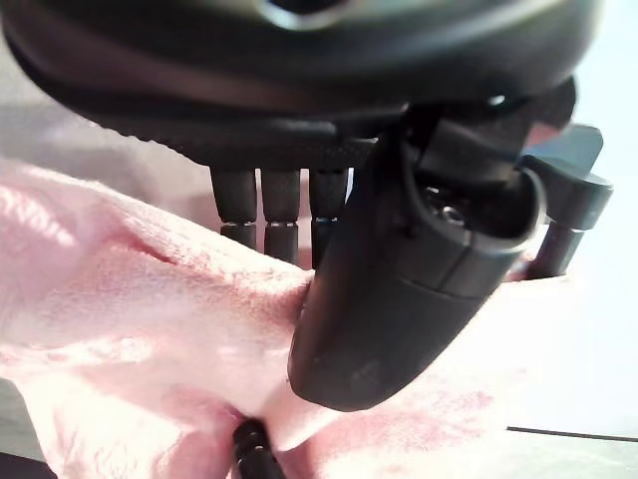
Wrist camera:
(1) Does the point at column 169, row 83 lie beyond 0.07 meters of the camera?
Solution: No
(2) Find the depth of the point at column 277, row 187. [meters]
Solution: 0.124 meters
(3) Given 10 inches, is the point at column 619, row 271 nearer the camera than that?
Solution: Yes
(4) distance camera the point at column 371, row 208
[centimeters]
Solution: 5.6 centimeters
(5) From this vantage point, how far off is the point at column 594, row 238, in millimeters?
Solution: 167 millimeters
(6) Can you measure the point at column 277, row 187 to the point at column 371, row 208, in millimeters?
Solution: 76 millimeters
